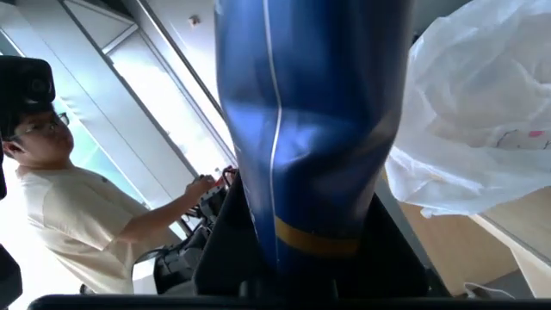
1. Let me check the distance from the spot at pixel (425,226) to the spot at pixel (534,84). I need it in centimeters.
80.7 centimetres or so.
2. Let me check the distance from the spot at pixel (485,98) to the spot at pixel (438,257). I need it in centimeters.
90.9 centimetres or so.
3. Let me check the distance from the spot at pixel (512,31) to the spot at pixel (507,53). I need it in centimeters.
5.5 centimetres or so.
